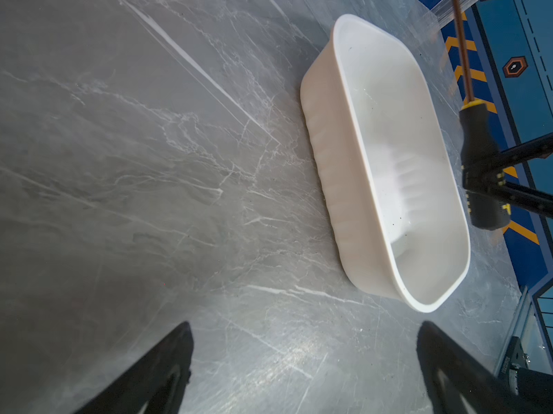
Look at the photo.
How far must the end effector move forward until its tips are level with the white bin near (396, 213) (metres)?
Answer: 0.19 m
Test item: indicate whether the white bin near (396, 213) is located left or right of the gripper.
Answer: right
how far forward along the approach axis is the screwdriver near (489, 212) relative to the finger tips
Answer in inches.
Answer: 4 in
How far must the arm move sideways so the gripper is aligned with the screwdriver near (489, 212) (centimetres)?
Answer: 14 cm right
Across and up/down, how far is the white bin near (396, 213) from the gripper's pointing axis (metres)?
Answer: 0.11 m right and 0.05 m down
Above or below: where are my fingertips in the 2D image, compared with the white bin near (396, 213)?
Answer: below
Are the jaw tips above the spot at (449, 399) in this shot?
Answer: yes
